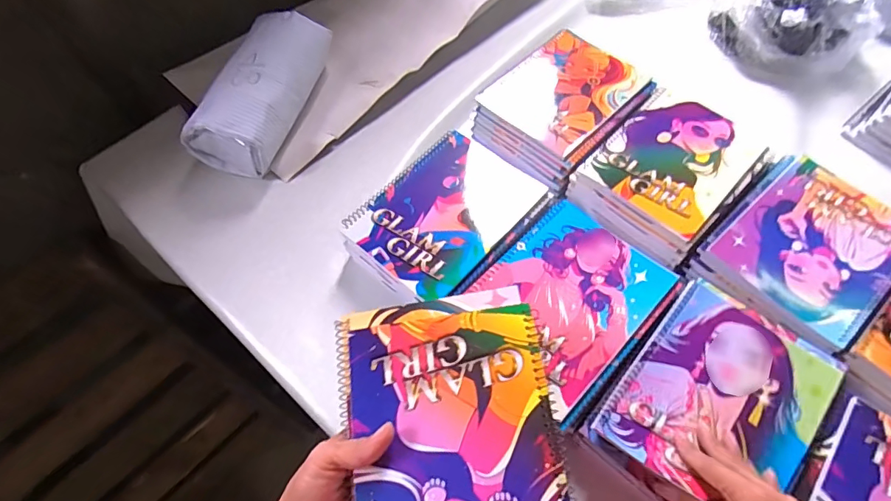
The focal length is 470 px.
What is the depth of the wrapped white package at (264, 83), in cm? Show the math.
Edge pixels: (301, 13), (214, 168)
Real size ≈ 25.2 cm
Apparent size = sqrt((301 - 214)^2 + (168 - 13)^2) = 178 px
Distance from the camera = focal length * real size / apparent size = 470 * 25.2 / 178 = 66.5 cm
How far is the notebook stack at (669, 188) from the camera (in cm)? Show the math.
Edge pixels: (733, 109), (618, 237)
Real size ≈ 21.5 cm
Apparent size = sqrt((733 - 618)^2 + (237 - 109)^2) = 172 px
Distance from the camera = focal length * real size / apparent size = 470 * 21.5 / 172 = 58.8 cm
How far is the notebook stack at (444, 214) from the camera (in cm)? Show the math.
Edge pixels: (383, 283), (514, 167)
Real size ≈ 21.0 cm
Apparent size = sqrt((514 - 383)^2 + (283 - 167)^2) = 175 px
Distance from the camera = focal length * real size / apparent size = 470 * 21.0 / 175 = 56.4 cm
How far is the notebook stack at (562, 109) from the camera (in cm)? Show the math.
Edge pixels: (608, 52), (503, 160)
Real size ≈ 20.8 cm
Apparent size = sqrt((608 - 503)^2 + (160 - 52)^2) = 151 px
Distance from the camera = focal length * real size / apparent size = 470 * 20.8 / 151 = 64.7 cm
